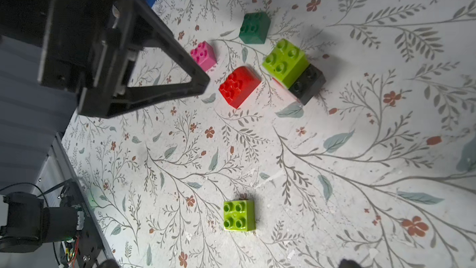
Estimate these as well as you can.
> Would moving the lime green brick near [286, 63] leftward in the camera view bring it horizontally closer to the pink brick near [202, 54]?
yes
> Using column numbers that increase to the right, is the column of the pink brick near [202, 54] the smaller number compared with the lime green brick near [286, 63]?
yes
